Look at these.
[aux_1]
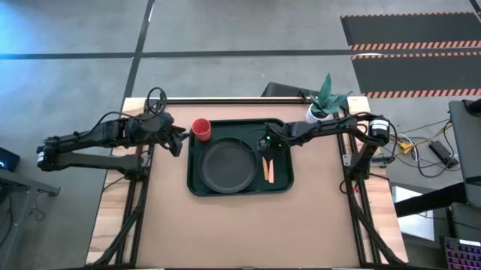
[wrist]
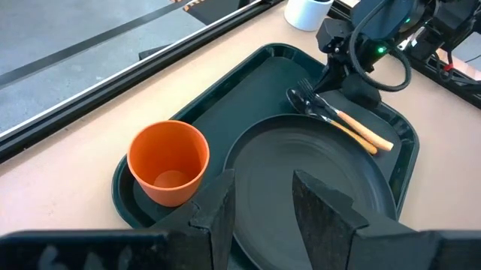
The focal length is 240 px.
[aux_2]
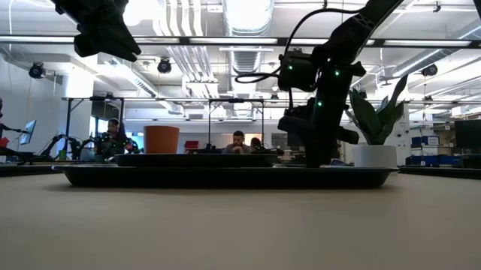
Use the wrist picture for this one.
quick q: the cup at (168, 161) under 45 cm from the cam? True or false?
True

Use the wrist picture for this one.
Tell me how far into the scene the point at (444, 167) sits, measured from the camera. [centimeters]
~45.4 cm

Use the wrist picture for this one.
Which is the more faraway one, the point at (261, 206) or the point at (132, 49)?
The point at (132, 49)

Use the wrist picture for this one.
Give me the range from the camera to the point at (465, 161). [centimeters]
~47.3 cm

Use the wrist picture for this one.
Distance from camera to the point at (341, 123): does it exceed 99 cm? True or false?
False

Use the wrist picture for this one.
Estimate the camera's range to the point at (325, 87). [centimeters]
~45.1 cm

